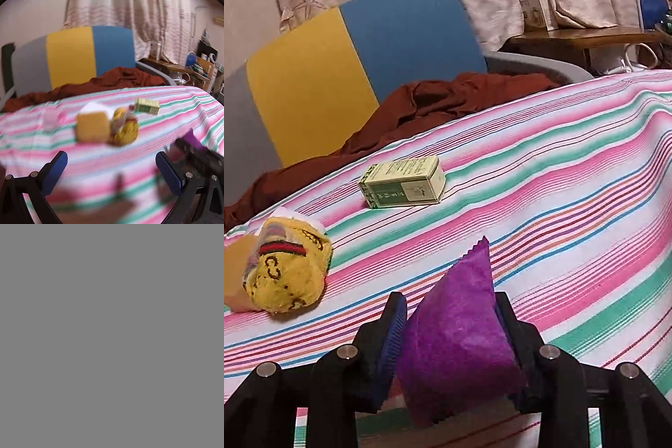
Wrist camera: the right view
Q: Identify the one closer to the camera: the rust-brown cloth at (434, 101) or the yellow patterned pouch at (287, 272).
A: yellow patterned pouch
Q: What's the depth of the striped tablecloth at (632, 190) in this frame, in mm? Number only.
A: 169
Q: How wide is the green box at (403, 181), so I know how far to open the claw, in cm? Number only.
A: 4.2
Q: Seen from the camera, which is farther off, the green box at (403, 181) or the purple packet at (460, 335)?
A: green box
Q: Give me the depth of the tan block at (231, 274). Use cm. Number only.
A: 18.1
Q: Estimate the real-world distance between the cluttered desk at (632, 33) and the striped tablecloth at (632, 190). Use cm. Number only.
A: 90.9
